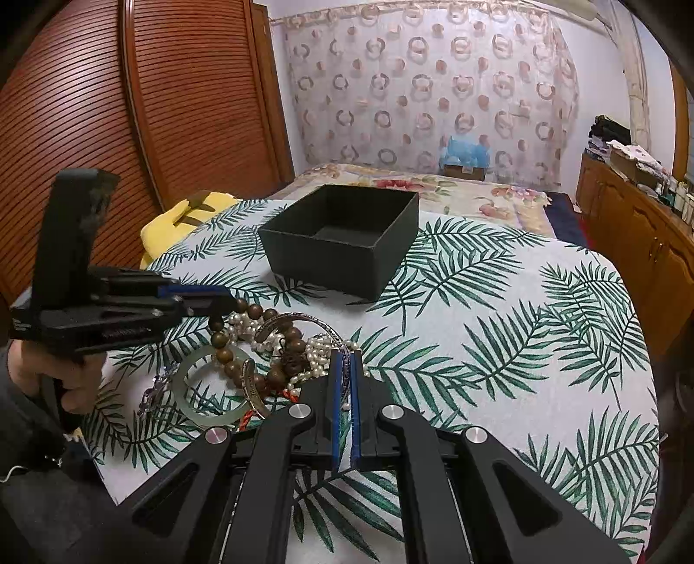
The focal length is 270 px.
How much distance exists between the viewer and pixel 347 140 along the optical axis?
198.6 centimetres

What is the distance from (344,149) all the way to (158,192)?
170.1 cm

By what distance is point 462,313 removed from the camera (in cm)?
21.3

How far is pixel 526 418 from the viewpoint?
0.440 feet

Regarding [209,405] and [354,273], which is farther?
[354,273]

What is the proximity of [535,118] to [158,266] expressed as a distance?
2.24m

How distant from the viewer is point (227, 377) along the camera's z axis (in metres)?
0.19

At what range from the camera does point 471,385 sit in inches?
6.39

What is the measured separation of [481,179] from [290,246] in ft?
6.03

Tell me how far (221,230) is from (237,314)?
255mm

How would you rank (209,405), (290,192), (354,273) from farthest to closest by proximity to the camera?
(290,192) → (354,273) → (209,405)

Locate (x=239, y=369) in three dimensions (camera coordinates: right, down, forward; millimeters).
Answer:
(-80, 58, 185)

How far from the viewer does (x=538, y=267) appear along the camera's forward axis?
24.1cm

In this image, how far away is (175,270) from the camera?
0.34m

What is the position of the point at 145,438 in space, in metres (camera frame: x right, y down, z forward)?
(-0.164, 0.120, 0.147)

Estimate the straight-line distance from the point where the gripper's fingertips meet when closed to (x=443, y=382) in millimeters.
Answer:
81

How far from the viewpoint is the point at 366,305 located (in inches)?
9.27

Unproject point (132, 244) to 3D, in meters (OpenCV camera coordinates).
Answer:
(-0.760, -0.174, 0.719)

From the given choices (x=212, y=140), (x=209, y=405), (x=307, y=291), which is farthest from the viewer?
(x=212, y=140)

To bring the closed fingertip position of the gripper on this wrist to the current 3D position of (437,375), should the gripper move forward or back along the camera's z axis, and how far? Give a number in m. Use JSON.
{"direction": "forward", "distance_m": 0.045}

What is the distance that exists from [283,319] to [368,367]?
2.79 inches

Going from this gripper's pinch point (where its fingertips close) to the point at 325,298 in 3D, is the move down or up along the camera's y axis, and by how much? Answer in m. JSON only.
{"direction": "up", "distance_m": 0.031}

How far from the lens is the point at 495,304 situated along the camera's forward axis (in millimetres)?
214

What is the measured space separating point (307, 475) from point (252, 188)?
1.33 metres

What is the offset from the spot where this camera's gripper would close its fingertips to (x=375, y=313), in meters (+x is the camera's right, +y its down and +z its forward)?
(0.025, -0.019, 0.099)

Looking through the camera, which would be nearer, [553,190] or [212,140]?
[212,140]

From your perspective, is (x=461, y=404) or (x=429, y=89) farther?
(x=429, y=89)
